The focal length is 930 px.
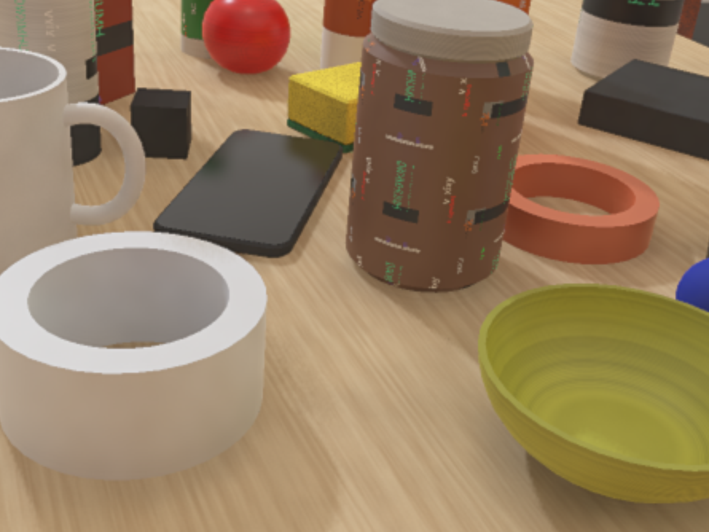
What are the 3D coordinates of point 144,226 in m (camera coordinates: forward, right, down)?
(0.518, -0.116, -0.022)

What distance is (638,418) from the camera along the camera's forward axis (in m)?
0.39

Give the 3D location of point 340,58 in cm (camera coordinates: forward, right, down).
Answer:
(75.8, -1.1, -17.0)

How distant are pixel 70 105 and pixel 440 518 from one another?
0.854 ft

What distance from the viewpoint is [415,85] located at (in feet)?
1.39

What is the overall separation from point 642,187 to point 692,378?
7.61 inches

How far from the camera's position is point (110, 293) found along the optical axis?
40.5cm

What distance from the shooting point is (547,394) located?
401 mm

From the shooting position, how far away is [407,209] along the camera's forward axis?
17.82 inches

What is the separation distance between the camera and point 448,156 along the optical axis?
436mm

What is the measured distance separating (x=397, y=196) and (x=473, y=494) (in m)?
0.16

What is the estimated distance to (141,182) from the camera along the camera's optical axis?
465 millimetres

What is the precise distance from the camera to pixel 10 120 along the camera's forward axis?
1.365 ft

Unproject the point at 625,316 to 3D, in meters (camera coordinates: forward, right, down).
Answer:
(0.416, 0.123, 0.023)

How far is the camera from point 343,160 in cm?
62.5
